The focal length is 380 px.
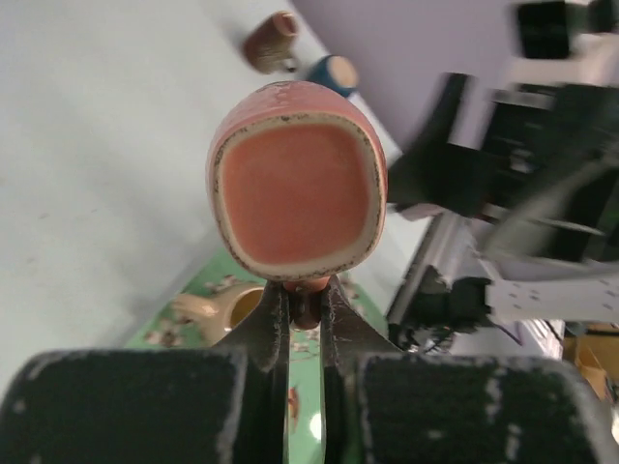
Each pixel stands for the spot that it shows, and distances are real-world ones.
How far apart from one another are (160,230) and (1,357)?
7.59 inches

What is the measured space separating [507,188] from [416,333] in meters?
0.47

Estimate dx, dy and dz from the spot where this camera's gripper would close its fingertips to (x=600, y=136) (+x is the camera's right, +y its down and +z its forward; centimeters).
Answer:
(15.7, -7.1, 5.2)

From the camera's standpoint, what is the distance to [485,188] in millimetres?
273

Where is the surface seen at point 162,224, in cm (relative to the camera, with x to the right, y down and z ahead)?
(-18.5, -1.3, 46.3)

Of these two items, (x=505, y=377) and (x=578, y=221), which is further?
(x=578, y=221)

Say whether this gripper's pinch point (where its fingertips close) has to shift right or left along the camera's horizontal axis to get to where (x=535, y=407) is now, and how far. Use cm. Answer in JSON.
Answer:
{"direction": "right", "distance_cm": 2.1}

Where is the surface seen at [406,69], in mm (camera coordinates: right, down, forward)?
(187, -330, 747)

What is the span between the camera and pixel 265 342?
0.08m

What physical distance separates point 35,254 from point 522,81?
1.509 ft

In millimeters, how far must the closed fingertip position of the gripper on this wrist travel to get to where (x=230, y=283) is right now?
366

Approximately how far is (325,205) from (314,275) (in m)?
0.02

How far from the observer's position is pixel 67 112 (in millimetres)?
426

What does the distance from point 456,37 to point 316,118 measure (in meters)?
0.71

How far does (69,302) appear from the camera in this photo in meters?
0.39

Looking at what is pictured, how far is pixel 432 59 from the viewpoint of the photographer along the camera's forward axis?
0.71 meters

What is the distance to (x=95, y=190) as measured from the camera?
0.42 m

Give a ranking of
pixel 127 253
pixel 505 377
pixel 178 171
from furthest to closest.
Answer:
pixel 178 171 > pixel 127 253 > pixel 505 377

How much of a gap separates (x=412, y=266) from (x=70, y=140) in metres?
0.60

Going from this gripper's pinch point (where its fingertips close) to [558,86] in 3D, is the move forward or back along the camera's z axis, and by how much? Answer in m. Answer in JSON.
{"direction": "forward", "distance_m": 0.094}

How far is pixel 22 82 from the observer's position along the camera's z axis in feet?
1.33

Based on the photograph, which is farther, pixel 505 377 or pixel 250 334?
pixel 250 334

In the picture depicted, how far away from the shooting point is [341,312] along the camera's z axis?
0.331 feet

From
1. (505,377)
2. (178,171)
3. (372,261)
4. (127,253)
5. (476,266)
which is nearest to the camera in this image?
(505,377)

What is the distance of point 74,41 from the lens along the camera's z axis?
45.0cm

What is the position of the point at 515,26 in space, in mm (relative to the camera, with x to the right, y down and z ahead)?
(135, -139, 249)

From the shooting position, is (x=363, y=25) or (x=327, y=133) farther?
(x=363, y=25)
